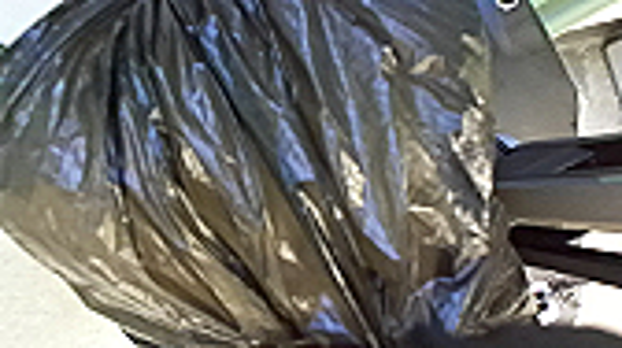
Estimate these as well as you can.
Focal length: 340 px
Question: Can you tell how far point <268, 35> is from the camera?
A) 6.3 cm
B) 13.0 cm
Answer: B)

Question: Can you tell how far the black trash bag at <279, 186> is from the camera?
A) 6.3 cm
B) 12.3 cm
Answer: B)

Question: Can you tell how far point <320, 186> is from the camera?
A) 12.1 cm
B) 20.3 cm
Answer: A)

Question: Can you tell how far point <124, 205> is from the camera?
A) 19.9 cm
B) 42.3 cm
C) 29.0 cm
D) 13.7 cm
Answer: D)

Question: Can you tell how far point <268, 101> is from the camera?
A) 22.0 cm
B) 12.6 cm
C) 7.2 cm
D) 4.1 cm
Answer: B)

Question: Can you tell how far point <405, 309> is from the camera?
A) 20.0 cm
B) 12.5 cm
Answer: B)

